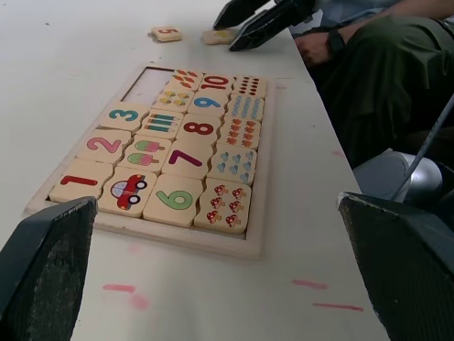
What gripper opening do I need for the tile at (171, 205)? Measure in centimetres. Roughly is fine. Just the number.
3
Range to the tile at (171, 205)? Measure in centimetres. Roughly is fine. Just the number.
20
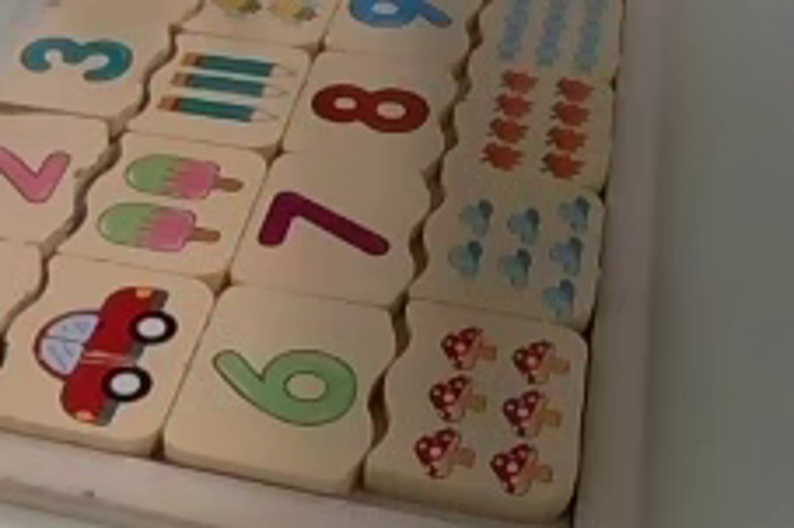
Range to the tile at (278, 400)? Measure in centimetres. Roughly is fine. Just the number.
20
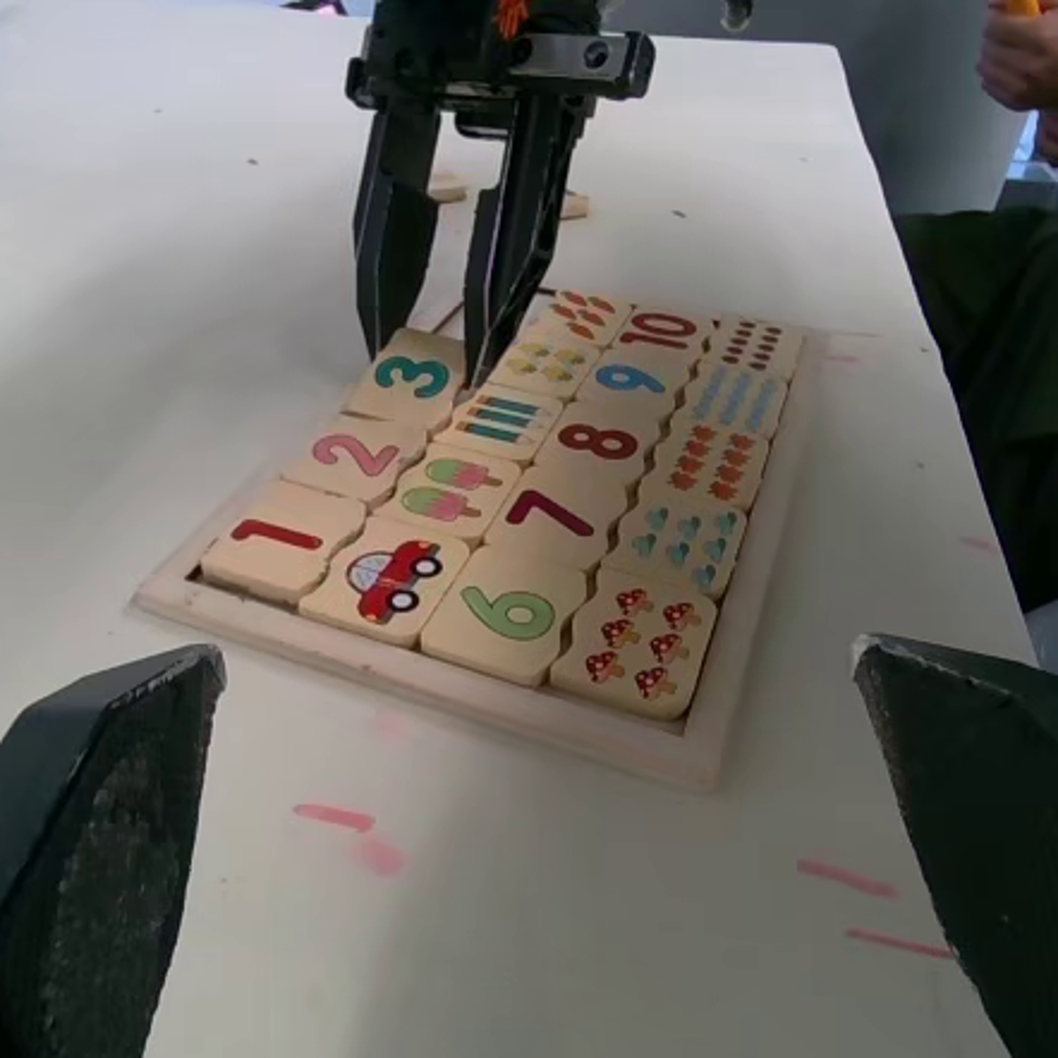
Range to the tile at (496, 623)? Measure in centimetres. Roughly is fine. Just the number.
20
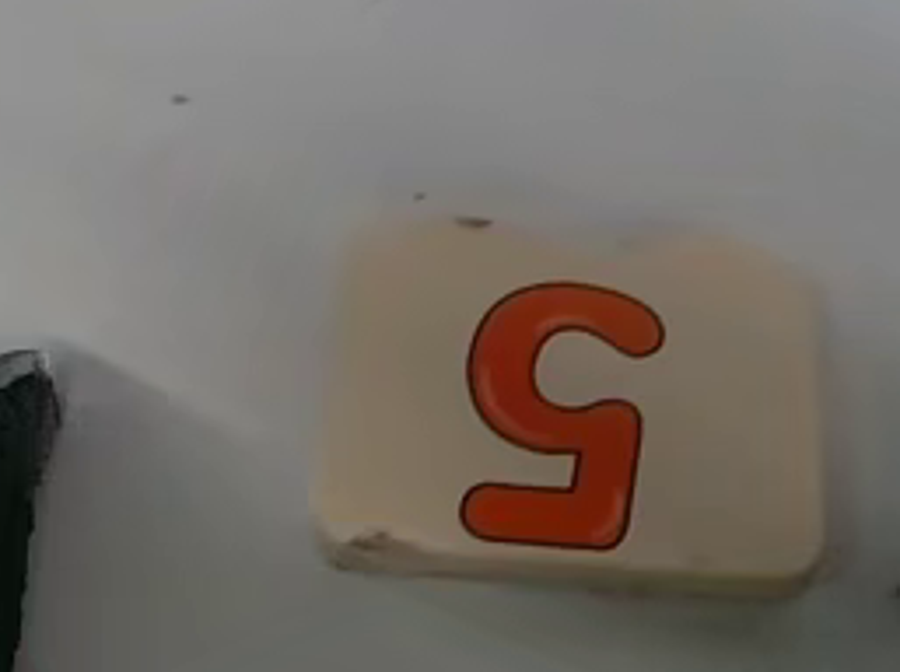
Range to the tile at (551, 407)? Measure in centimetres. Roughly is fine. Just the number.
10
